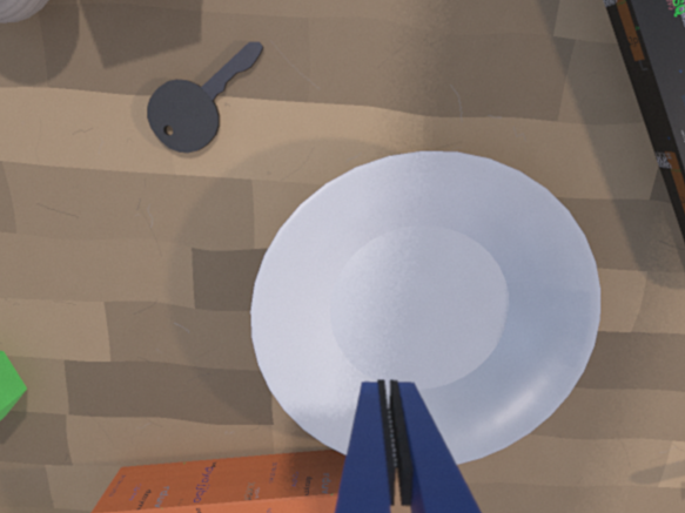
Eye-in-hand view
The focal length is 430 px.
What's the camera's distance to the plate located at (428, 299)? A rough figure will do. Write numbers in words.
nineteen centimetres

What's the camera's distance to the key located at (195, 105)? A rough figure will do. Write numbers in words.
seventeen centimetres

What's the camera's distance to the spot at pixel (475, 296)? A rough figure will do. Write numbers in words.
nineteen centimetres

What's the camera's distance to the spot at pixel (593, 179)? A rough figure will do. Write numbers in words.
eighteen centimetres

